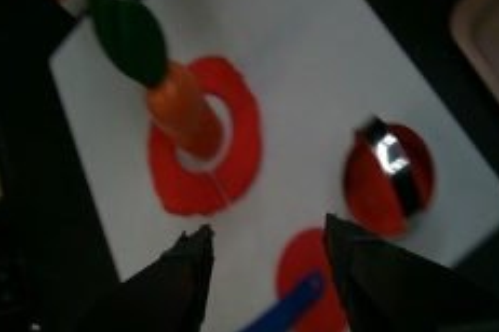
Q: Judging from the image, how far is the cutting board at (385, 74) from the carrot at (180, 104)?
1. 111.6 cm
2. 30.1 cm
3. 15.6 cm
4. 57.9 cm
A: 3
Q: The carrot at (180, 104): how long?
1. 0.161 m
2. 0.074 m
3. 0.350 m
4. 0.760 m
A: 2
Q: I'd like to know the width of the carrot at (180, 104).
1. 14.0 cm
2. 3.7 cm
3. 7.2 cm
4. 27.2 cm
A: 2
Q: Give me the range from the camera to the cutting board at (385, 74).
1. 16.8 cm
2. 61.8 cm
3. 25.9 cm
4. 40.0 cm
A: 3
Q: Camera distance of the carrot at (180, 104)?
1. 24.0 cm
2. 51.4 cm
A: 1
